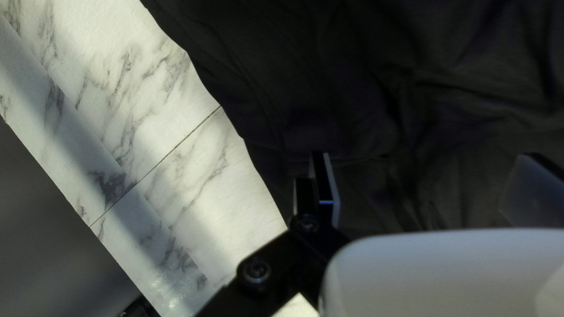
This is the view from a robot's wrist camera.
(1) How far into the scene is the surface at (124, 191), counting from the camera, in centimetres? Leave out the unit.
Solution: 38.1
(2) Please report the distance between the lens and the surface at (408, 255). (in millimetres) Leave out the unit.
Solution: 76
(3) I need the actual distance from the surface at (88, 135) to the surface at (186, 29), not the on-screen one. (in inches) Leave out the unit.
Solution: 8.4
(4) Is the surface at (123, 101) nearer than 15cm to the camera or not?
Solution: no
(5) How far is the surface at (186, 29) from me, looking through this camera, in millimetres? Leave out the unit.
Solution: 231
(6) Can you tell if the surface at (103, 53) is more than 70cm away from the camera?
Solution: no
